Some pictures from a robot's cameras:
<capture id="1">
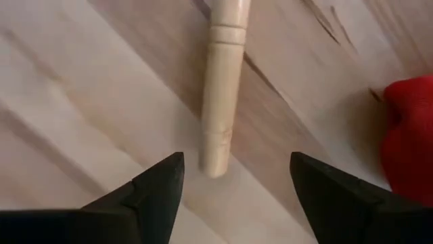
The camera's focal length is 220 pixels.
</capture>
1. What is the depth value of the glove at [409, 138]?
About 0.096 m.
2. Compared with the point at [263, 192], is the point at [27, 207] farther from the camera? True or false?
True.
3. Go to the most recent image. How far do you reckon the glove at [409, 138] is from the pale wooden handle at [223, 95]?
About 0.087 m.
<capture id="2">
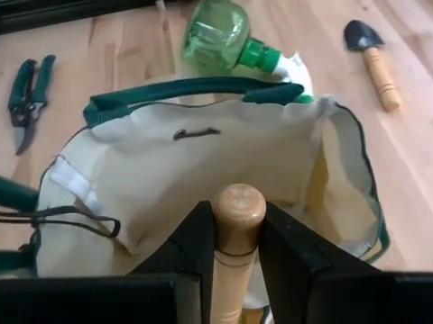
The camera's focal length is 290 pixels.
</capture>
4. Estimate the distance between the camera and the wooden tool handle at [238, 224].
About 0.089 m.
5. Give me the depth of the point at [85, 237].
About 0.175 m.
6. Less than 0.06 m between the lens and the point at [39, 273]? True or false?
False.
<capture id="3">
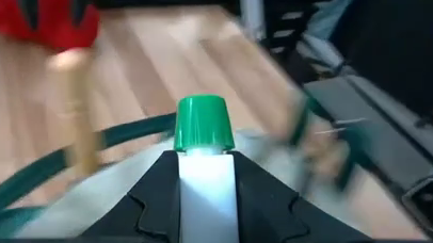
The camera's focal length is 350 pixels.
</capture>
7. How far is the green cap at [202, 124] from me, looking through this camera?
About 0.098 m.
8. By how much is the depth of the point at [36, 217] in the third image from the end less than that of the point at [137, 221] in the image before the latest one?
0.200 m.
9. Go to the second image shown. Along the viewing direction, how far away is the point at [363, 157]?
About 0.158 m.
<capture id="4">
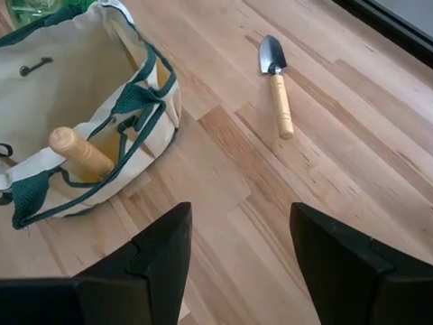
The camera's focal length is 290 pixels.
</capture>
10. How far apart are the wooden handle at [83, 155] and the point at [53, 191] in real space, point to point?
About 0.073 m.
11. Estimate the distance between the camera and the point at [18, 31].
About 0.259 m.
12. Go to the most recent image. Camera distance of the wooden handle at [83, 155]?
About 0.191 m.
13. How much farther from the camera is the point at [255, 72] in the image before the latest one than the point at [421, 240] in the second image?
0.248 m.
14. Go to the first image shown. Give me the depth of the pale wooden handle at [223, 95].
About 0.112 m.
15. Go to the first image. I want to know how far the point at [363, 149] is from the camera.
About 0.131 m.
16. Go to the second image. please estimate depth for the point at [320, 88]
About 0.367 m.
